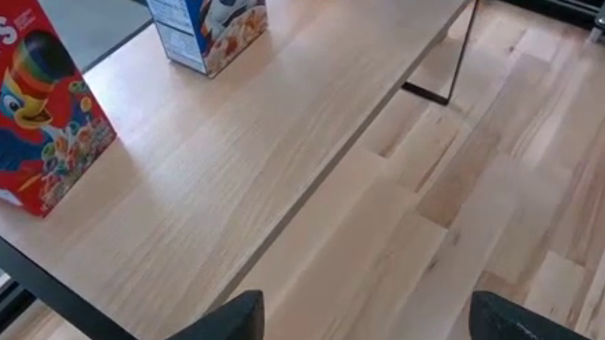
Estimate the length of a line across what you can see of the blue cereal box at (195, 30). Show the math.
Actual span ≈ 7.7 cm
Opposite edges: (157, 30), (263, 30)
Span in pixels = 263 − 157 = 106 px
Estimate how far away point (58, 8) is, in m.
2.000
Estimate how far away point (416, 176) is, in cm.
45.9
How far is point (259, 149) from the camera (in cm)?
28.6
